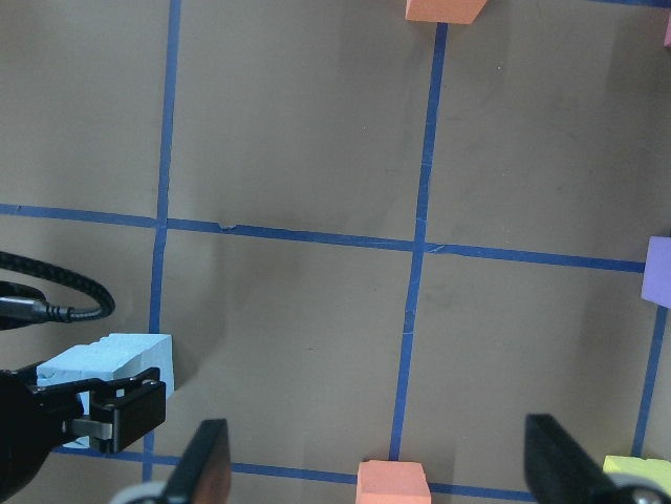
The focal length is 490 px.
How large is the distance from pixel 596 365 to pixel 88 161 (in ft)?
1.705

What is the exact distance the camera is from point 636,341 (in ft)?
1.519

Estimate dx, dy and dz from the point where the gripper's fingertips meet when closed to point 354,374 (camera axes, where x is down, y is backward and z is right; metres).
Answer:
(0.061, -0.314, 0.005)

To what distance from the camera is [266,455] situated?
0.486 m

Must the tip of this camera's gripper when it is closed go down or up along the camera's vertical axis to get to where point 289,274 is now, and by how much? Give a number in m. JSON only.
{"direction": "up", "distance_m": 0.036}

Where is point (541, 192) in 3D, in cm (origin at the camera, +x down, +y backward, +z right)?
(-5.5, -45.0, 18.8)

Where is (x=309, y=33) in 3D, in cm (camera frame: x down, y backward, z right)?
(-19.7, -43.9, -2.5)

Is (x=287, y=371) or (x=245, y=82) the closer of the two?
(x=245, y=82)

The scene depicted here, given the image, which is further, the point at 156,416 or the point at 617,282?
the point at 617,282

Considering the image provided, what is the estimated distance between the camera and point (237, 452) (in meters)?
0.487

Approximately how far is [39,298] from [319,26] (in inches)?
12.55

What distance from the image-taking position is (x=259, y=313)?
47.0 cm

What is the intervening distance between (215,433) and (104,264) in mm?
386

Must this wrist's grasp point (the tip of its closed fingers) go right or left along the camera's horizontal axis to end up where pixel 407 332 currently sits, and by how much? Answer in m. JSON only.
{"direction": "right", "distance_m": 0.055}

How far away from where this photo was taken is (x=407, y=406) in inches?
18.74

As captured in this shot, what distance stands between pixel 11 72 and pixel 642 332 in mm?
642

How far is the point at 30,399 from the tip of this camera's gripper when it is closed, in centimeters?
21.7

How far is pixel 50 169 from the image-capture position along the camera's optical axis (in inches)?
18.11

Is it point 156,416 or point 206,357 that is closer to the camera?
point 156,416

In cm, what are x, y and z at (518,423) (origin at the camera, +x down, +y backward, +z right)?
(16.7, -47.5, 17.6)

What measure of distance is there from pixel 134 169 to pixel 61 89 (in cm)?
9.9

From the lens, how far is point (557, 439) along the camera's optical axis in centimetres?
12.6

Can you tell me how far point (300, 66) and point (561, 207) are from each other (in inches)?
10.71

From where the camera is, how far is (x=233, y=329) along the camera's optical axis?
0.472 meters

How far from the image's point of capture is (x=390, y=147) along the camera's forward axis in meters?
0.449
